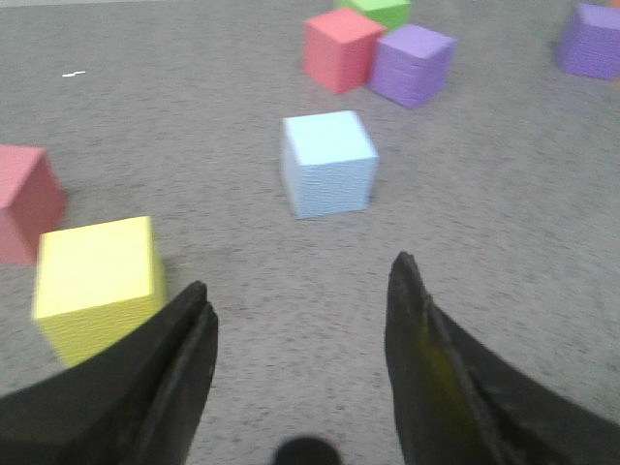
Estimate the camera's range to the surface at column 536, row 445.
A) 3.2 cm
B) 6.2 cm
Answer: B
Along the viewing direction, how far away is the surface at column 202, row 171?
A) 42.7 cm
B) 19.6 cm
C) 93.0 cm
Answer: A
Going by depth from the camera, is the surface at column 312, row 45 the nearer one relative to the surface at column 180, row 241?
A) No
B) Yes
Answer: A
